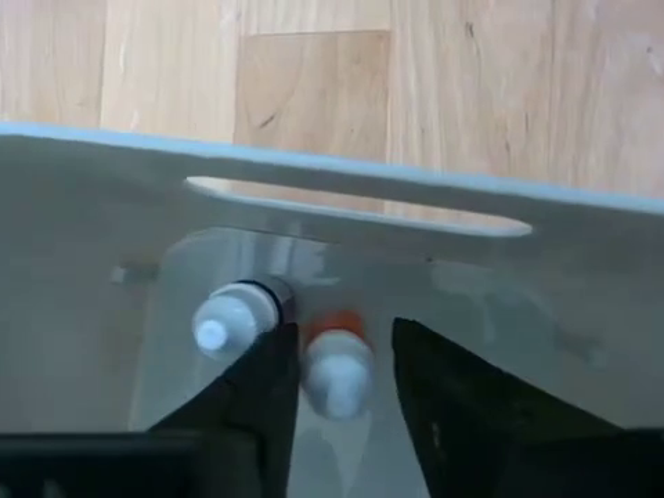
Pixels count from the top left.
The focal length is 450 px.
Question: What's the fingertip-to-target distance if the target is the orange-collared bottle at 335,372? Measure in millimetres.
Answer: 20 millimetres

